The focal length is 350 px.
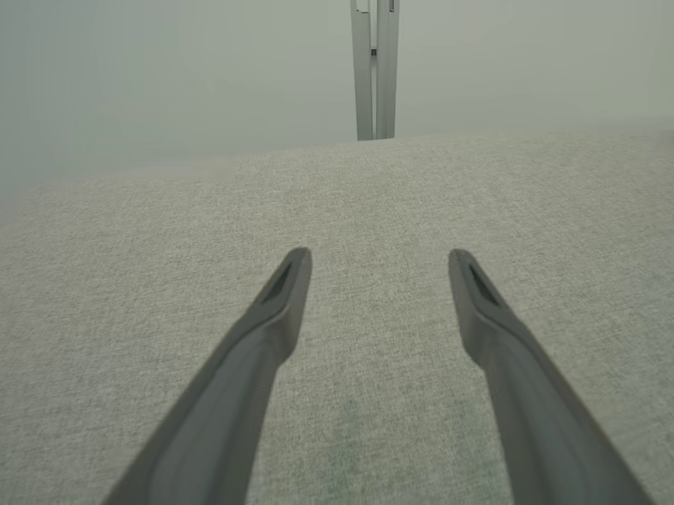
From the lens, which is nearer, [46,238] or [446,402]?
[446,402]

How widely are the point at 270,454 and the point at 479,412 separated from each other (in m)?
0.088

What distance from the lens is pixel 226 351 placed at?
7.2cm

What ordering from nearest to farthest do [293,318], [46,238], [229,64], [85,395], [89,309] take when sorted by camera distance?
[293,318] < [85,395] < [89,309] < [46,238] < [229,64]

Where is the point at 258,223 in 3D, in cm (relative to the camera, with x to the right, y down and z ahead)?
(-5.6, -2.2, 25.6)

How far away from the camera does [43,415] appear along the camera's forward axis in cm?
16.1

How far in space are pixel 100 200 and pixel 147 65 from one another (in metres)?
0.382

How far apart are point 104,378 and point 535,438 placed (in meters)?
0.186

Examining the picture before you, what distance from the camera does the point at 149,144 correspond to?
650 millimetres

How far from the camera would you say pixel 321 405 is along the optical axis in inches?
6.01

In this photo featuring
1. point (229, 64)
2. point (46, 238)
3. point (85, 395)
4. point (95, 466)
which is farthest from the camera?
point (229, 64)

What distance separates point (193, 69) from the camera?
0.581 meters

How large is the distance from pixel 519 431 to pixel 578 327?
13.7 cm

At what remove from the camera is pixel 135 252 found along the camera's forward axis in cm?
24.1

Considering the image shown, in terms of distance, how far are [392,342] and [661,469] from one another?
11.9cm

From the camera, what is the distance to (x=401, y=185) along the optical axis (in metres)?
0.284

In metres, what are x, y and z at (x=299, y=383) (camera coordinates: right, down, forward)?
(-0.017, 0.060, 0.161)

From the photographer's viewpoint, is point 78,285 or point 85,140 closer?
point 78,285

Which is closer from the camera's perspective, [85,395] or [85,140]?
[85,395]

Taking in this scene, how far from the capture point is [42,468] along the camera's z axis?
5.71 inches

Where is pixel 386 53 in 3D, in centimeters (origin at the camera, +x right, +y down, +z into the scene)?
(8.8, -35.6, 59.3)

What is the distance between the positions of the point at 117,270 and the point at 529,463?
0.244 meters

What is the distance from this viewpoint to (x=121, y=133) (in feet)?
2.074
